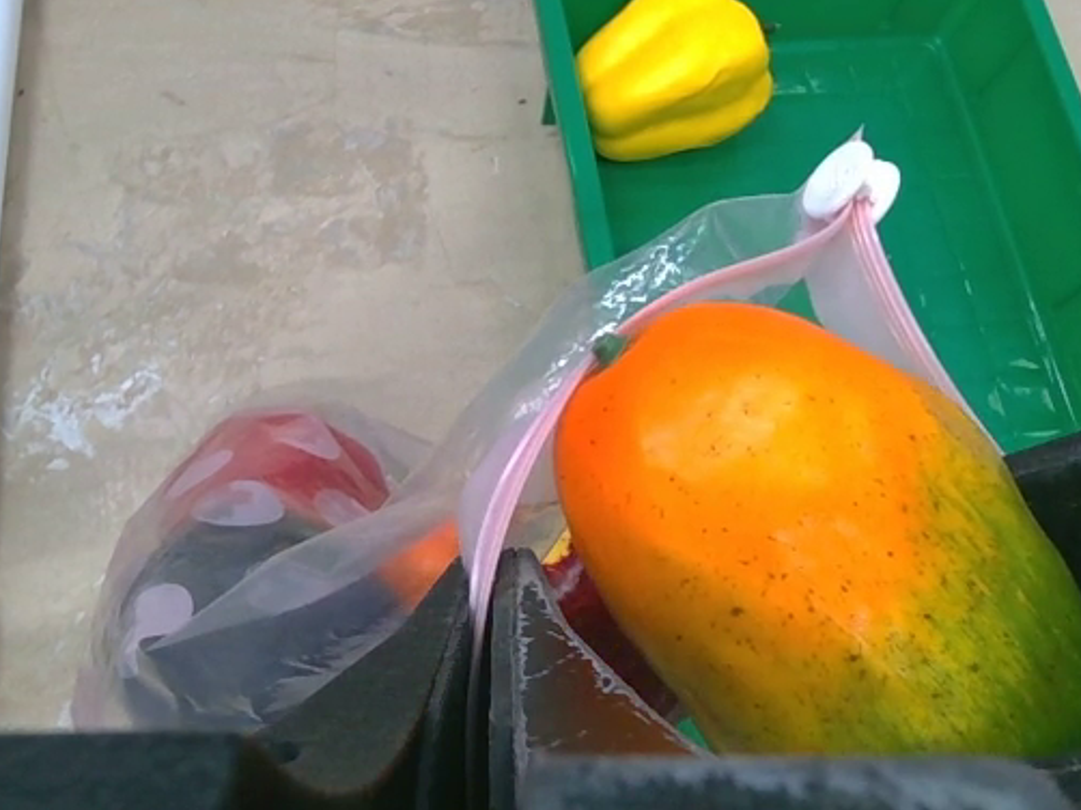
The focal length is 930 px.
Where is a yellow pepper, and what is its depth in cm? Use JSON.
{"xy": [675, 65], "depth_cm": 40.3}
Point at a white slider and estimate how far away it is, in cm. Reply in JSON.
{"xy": [851, 177], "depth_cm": 15.8}
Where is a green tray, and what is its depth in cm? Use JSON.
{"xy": [1000, 145], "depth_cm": 46.6}
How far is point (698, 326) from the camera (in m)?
0.14
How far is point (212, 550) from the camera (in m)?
0.25
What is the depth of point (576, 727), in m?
0.08
